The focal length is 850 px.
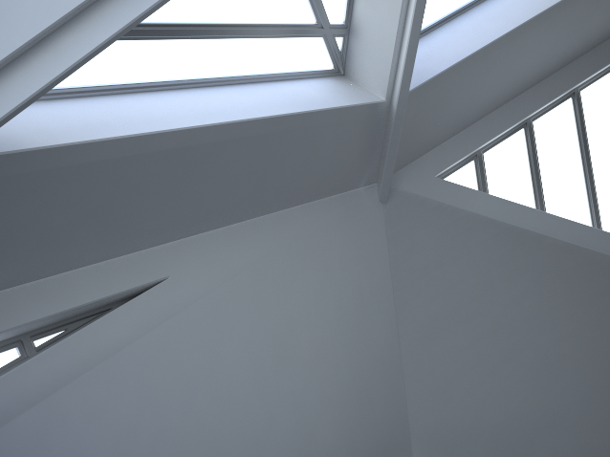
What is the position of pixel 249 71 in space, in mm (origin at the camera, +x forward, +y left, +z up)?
(13717, 881, 2492)

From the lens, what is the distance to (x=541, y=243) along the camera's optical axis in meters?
17.6

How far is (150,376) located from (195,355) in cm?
92

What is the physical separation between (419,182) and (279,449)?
22.2 feet

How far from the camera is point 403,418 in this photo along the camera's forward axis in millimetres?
16123

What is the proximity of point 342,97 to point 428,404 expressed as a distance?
6188 mm

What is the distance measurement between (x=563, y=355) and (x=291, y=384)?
651 cm

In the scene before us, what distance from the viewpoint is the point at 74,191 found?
34.1ft

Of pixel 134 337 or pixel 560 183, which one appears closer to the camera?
pixel 134 337

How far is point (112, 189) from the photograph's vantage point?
430 inches

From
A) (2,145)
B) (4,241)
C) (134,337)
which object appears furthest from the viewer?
(134,337)

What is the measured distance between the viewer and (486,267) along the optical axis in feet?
56.7

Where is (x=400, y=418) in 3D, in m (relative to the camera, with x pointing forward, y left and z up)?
(16.04, -1.82, -3.64)

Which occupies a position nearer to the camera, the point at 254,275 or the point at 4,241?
the point at 4,241

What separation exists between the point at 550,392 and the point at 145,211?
9506 mm

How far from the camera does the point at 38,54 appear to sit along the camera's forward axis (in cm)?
870

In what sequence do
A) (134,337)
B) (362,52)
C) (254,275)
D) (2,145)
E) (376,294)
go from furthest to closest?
(376,294) > (362,52) > (254,275) > (134,337) > (2,145)

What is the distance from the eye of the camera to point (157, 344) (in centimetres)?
1163

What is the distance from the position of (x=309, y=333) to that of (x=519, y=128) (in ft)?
24.9

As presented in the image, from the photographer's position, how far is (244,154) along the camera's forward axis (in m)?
12.8

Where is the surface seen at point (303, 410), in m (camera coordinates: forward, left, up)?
(13.80, 0.02, -2.99)

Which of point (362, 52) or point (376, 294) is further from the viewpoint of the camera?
point (376, 294)

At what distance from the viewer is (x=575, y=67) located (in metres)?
18.7
